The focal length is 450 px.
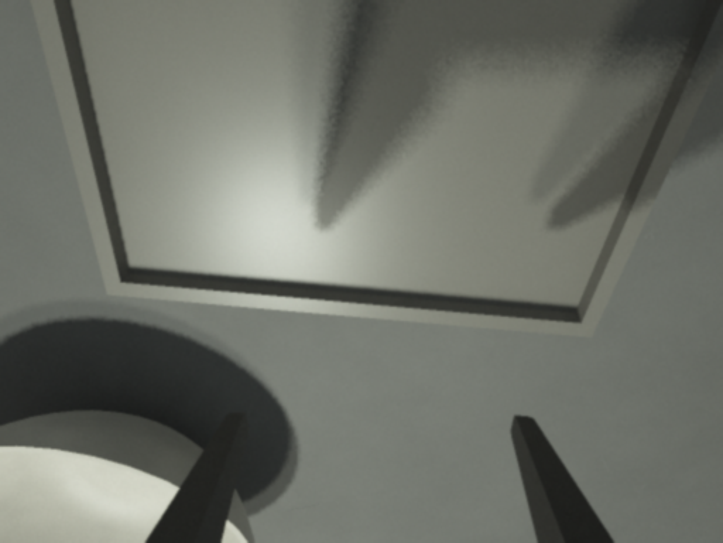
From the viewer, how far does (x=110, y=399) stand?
0.793ft

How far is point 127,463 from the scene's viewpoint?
18.5cm

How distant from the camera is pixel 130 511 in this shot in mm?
288

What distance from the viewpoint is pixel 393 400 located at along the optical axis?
23.6 cm

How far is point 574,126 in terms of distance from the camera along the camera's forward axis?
15.6cm

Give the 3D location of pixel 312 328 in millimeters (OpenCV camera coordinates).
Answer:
(-23, 27, 212)

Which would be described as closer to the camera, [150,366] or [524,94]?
[524,94]

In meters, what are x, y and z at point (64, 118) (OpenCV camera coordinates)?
(-0.100, -0.052, 0.153)

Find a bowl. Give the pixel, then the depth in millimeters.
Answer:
[91,488], 278 millimeters

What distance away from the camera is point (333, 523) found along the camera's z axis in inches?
11.78

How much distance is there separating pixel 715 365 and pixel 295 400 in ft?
0.675

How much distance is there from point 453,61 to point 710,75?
79mm

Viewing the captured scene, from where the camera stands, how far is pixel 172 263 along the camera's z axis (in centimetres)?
19.1

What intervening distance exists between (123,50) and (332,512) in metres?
0.276

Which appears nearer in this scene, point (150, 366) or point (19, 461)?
point (150, 366)

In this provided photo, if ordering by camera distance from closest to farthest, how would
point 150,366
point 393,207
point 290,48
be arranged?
point 290,48 < point 393,207 < point 150,366

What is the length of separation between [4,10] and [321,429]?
0.220 m

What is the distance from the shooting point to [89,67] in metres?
0.151
